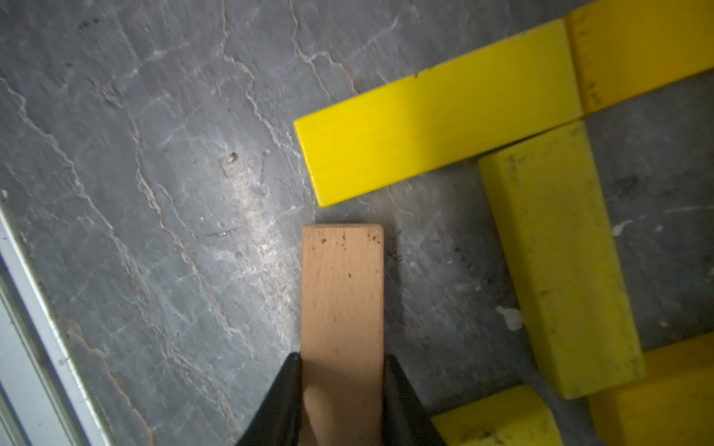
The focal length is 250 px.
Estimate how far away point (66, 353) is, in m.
0.114
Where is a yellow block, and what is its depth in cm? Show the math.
Location: (502, 93)
Opposite edges: (308, 168), (572, 66)
Size in pixels = sqrt((572 - 308)^2 + (168 - 66)^2) = 283 px
True size: about 8.6 cm
Depth = focal length * true size / size in pixels = 250 * 8.6 / 283 = 7.6 cm
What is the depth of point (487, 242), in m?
0.097
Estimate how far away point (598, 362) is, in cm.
8.7
